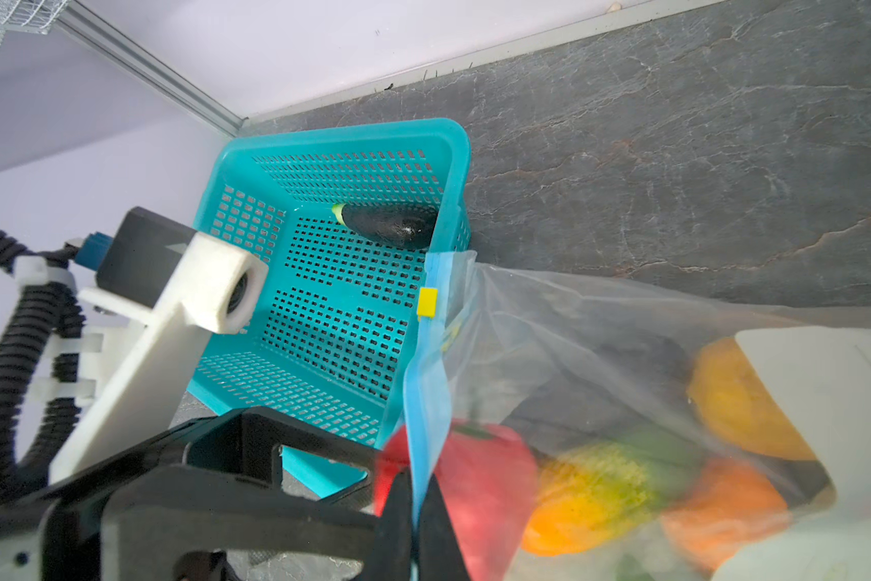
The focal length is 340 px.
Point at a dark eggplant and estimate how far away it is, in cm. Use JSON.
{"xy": [390, 223], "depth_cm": 33.8}
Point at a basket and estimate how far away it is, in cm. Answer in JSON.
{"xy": [341, 341], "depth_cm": 39.1}
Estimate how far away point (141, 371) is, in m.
0.12
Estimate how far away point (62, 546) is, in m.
0.09
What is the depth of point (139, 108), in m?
0.57
